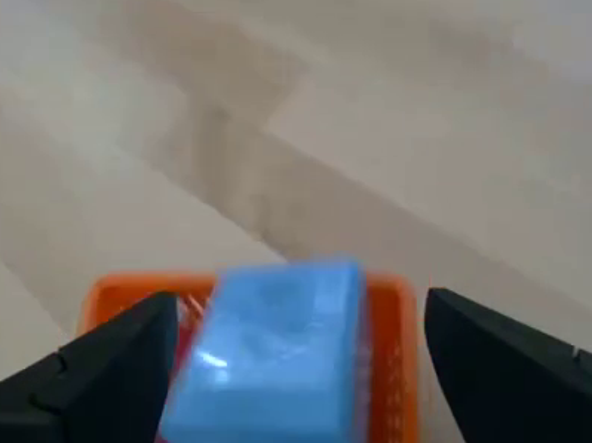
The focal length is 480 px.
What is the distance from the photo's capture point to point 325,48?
259 millimetres

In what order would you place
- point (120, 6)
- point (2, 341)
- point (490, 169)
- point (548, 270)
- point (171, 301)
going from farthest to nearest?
point (120, 6), point (2, 341), point (490, 169), point (548, 270), point (171, 301)

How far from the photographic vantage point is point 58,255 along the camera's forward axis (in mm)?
248

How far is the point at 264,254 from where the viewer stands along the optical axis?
22.0cm

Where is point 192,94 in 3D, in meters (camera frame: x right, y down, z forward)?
(-0.059, -0.072, 0.269)

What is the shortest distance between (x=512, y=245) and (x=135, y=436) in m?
0.165

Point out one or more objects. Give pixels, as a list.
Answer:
- blue pronged block [272,359]

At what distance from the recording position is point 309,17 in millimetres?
270

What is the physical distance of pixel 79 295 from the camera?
23.5cm

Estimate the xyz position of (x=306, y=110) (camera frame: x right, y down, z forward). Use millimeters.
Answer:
(5, -56, 246)

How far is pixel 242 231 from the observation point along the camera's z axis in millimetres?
227

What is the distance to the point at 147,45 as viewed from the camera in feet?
0.965

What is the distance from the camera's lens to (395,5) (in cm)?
25.8

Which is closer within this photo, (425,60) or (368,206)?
(368,206)

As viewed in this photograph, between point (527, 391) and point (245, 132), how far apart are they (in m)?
0.199

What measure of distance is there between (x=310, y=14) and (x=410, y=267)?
0.511 feet

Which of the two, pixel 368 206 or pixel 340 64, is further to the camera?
pixel 340 64

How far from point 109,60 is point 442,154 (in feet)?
0.696
